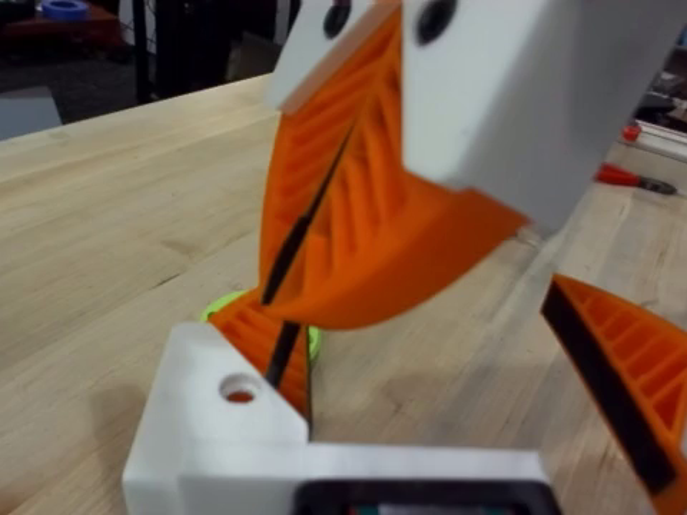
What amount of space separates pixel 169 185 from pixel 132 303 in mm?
187

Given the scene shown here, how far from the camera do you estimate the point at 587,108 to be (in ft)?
0.376

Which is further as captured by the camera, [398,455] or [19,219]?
[19,219]

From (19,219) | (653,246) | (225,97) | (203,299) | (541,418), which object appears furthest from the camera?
(225,97)

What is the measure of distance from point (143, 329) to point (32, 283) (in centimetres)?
10.1

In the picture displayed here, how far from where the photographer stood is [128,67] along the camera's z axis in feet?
9.572

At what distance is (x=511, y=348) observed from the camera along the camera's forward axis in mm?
424

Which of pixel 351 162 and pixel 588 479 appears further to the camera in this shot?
pixel 588 479

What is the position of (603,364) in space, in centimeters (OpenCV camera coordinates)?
(5.5, 2.3, 11.4)

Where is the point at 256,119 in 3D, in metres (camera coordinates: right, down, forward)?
(-0.119, -0.189, 0.710)

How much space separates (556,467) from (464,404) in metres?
0.066

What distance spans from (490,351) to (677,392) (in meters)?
0.325

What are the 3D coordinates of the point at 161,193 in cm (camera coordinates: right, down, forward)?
(-18.5, -6.5, 51.7)

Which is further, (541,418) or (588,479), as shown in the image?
(541,418)

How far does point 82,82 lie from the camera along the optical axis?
263.5cm

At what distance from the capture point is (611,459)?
352mm

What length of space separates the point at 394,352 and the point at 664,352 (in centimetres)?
29.3

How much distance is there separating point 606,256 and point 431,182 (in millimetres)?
518

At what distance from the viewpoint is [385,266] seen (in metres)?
0.125

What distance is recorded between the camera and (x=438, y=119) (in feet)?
0.356

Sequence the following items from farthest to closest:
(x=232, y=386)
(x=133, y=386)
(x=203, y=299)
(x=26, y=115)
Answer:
1. (x=26, y=115)
2. (x=203, y=299)
3. (x=133, y=386)
4. (x=232, y=386)

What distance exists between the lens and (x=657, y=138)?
2.480ft

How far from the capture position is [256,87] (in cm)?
81.5
